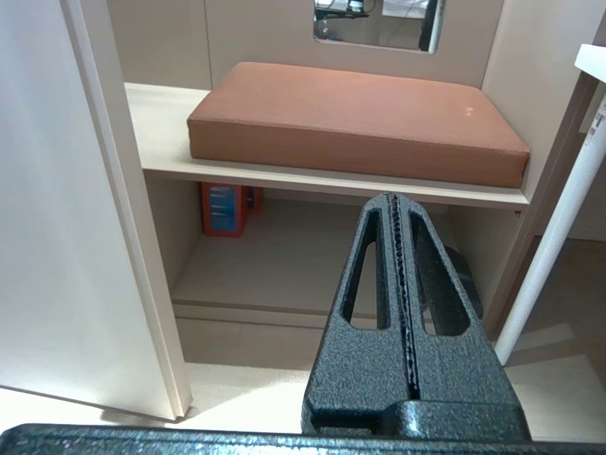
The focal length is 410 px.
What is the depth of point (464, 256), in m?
1.187
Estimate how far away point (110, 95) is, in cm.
47.6
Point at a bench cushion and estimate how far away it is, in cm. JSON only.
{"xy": [287, 115], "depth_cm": 83.2}
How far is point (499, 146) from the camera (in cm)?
83.2
